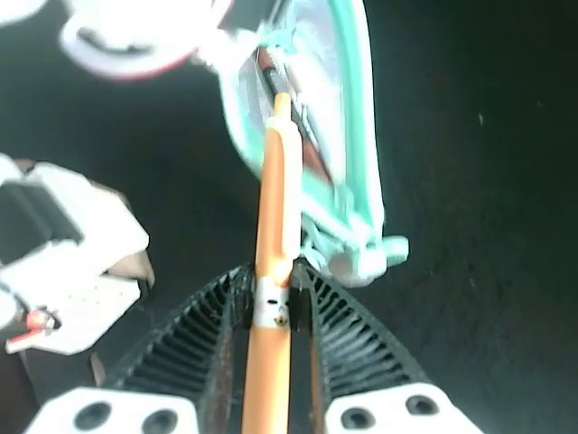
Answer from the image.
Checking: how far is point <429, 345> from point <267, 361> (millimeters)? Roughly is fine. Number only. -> 236
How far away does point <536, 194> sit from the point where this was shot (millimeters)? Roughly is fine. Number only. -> 357
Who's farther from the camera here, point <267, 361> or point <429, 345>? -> point <429, 345>
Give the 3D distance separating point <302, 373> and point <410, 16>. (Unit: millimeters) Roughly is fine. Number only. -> 315
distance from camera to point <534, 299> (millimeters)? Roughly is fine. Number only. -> 345
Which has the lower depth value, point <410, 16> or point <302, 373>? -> point <302, 373>
